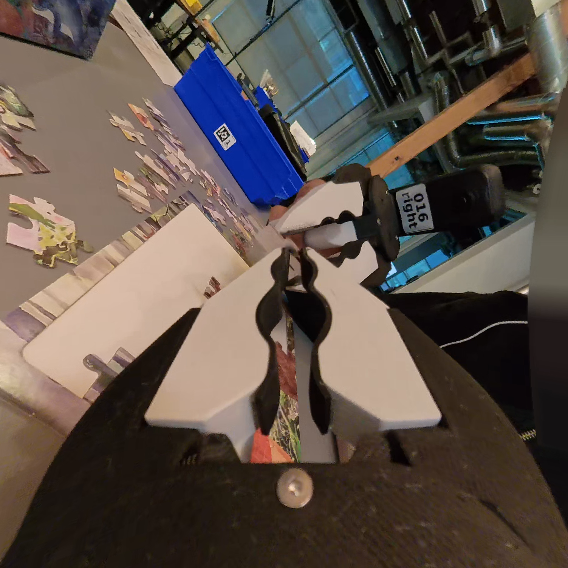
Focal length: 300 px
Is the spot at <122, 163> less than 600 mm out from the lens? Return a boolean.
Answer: true
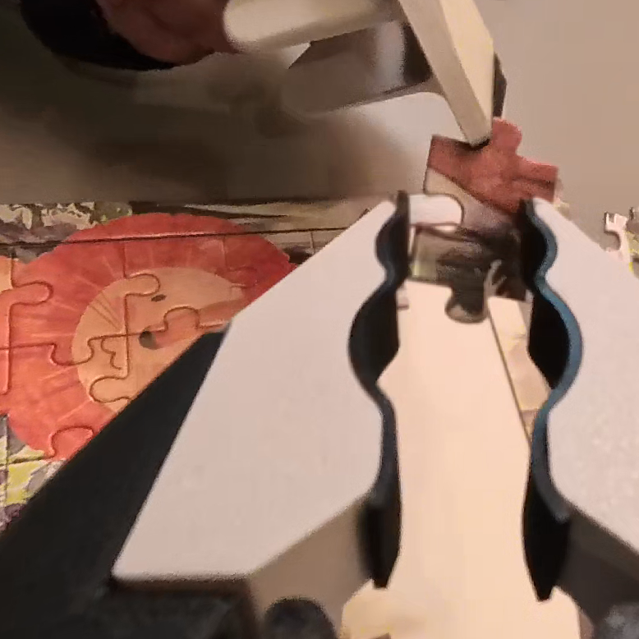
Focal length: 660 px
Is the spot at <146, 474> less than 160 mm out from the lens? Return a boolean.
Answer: true
